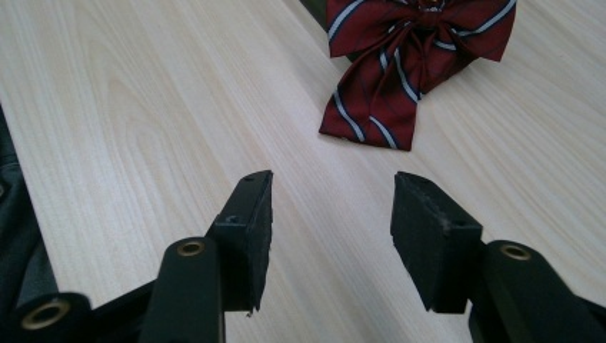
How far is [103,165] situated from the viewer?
195 millimetres

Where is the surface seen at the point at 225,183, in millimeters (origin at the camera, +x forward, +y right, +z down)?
(194, -48, 8)

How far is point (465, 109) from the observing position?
22.8cm

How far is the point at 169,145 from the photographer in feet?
0.67

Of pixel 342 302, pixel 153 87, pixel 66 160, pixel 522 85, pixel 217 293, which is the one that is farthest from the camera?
pixel 522 85

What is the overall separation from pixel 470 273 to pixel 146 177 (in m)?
0.18

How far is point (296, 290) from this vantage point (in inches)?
6.77

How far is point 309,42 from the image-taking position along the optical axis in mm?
243

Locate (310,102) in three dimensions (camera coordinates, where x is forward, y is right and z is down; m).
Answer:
(0.221, 0.006, -0.049)

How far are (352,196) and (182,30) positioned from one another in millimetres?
183

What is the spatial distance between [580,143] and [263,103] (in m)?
0.23

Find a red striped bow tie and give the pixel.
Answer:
[406, 59]

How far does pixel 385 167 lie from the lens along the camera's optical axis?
0.20 metres

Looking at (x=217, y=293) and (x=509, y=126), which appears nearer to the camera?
(x=217, y=293)

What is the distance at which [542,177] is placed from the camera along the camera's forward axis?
210 mm

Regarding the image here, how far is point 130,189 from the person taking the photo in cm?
19.0

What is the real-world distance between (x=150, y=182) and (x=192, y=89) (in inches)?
2.86
